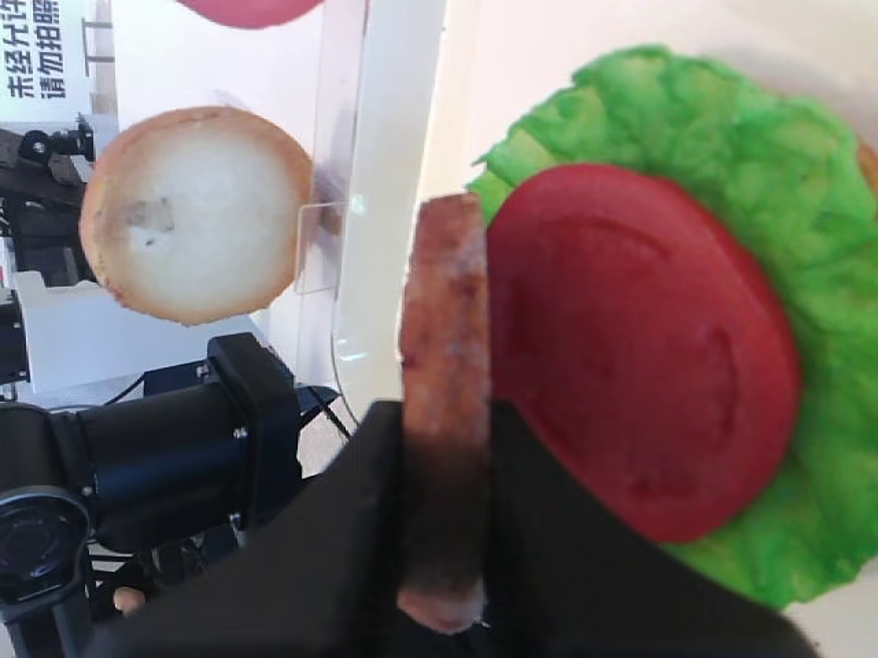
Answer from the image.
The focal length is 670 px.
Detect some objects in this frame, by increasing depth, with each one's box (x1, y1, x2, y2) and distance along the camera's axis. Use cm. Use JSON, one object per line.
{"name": "green lettuce leaf", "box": [471, 47, 878, 607], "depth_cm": 11.8}
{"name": "red tomato slice", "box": [488, 164, 800, 541], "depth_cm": 13.8}
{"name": "bread bun", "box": [80, 107, 311, 325], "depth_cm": 27.1}

